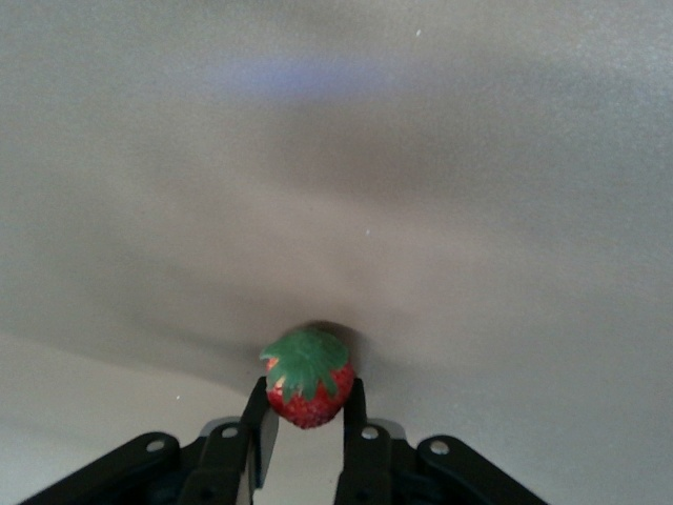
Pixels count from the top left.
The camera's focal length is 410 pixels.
Need depth of the surface at column 74, row 239 from the camera.
1. 14.1 centimeters 2. 8.1 centimeters
Answer: 1
Distance of the surface at column 343, row 305 from the lens?
1. 21.6 centimeters 2. 14.2 centimeters 3. 50.1 centimeters 4. 32.9 centimeters
Answer: 2
Is the surface at column 317, row 438 out past 30 centimeters from the camera?
1. Yes 2. No
Answer: 2
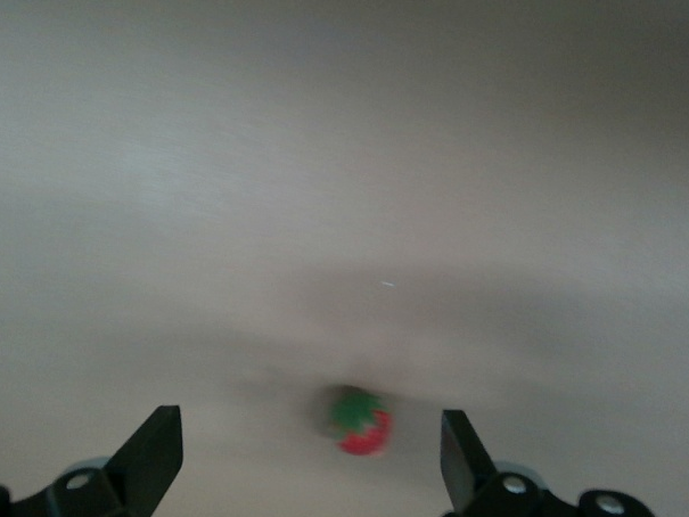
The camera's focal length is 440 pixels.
Need depth of the surface at column 260, row 396 from the camera.
1. 16.1 centimeters 2. 10.7 centimeters 3. 24.2 centimeters
Answer: 3
Distance of the surface at column 395, row 405 from the lens?
1. 24.0 centimeters 2. 49.6 centimeters
Answer: 1
Is the surface at column 329, row 267 out past 35 centimeters from the camera?
1. No 2. Yes
Answer: 1
